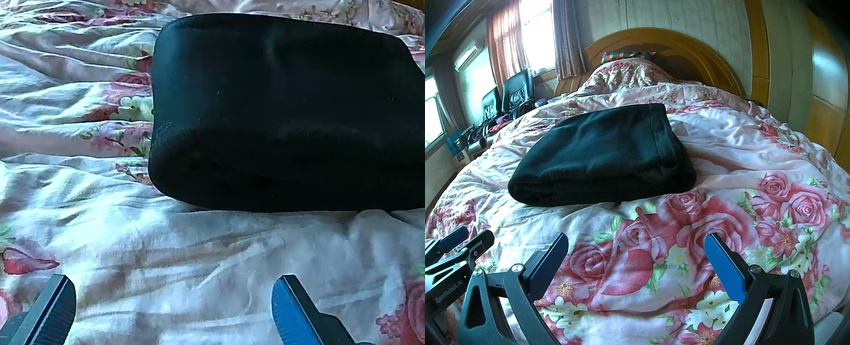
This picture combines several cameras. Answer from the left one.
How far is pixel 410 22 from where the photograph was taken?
25.50 inches

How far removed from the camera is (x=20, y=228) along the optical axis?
0.188m

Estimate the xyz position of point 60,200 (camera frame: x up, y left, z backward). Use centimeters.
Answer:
(-1.8, 9.7, -21.3)

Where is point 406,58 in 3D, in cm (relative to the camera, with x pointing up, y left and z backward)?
(12.3, -21.3, -33.0)

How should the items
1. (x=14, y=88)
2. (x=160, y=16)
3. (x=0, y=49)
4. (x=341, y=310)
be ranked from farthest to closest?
(x=160, y=16)
(x=0, y=49)
(x=14, y=88)
(x=341, y=310)

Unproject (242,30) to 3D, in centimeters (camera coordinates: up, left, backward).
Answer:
(14.0, -3.2, -33.1)

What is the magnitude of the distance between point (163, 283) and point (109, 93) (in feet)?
0.752

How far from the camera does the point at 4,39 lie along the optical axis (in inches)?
14.71

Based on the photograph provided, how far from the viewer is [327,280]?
0.172 metres

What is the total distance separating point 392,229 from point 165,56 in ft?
0.732

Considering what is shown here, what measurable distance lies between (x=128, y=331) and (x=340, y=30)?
340 mm

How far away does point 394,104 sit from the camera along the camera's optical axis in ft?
0.863

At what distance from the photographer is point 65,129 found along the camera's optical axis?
271mm

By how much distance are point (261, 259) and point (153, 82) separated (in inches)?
6.41

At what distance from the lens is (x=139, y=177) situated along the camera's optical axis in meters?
0.242

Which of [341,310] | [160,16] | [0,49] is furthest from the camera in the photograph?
[160,16]

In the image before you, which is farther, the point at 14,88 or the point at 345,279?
the point at 14,88

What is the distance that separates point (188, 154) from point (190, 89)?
0.060 metres

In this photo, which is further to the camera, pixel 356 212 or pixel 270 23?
pixel 270 23

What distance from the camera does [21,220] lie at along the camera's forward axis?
7.60 inches

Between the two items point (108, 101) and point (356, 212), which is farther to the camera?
point (108, 101)

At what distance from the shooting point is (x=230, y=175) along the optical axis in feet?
0.685

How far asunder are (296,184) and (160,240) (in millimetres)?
89
